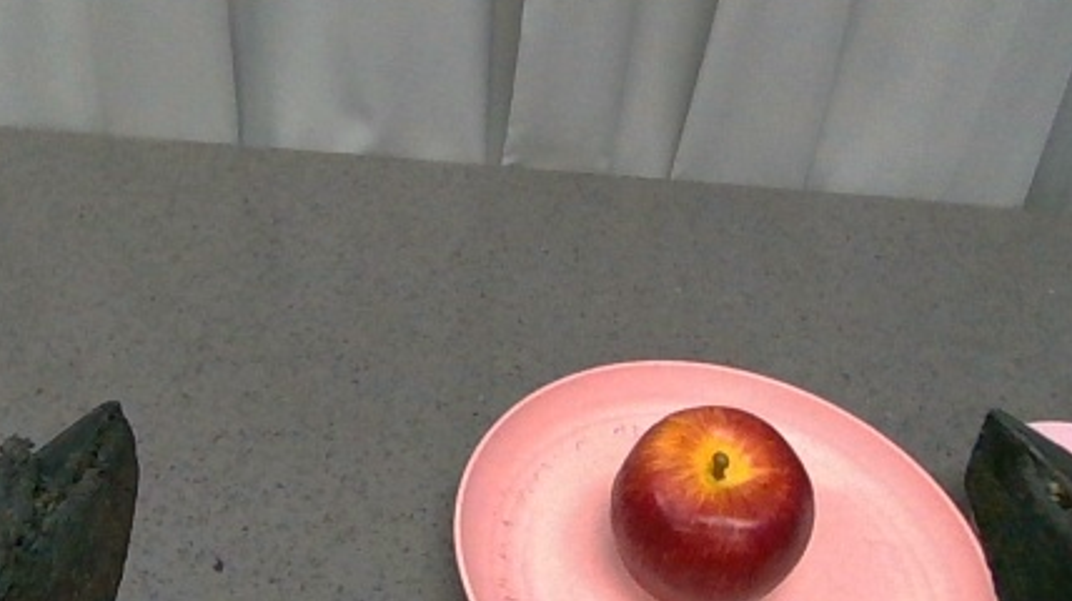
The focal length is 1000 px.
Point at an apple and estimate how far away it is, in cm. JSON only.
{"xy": [712, 499], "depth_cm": 38.4}
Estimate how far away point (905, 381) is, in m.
0.56
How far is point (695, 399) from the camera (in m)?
0.51
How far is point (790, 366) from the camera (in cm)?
56.9
